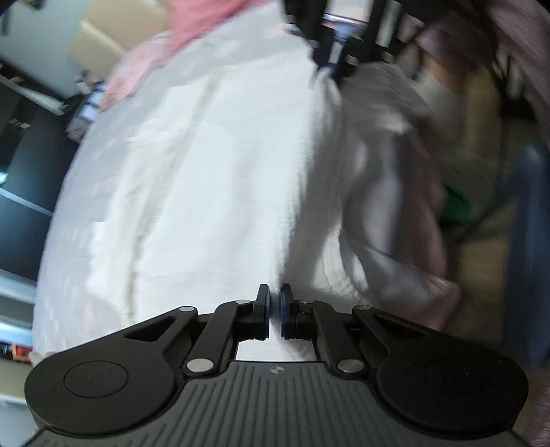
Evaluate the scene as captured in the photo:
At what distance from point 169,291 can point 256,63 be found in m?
0.353

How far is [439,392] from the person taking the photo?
1.66 inches

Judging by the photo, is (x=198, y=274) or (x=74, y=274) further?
(x=74, y=274)

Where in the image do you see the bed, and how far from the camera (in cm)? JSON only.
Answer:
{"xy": [62, 303], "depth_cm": 55.4}

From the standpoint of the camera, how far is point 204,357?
0.205 feet

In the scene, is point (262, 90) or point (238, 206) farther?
point (262, 90)

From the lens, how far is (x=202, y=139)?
1.110 ft

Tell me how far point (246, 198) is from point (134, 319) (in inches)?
8.96

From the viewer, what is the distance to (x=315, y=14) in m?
0.108

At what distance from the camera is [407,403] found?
0.136 feet

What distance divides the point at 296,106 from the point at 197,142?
15.6 centimetres

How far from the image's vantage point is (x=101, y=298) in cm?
36.7

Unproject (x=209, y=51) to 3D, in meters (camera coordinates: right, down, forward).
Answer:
(-0.166, -0.430, 0.500)

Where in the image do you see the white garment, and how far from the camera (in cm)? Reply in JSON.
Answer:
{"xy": [213, 179], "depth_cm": 29.3}

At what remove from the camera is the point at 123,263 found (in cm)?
33.7

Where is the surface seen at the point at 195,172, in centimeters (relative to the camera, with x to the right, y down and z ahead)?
(-10.8, -7.4, 31.9)

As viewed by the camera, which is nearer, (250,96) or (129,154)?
(250,96)

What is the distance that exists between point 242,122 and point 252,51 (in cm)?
19.4

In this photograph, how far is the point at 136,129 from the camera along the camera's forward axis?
0.561 meters
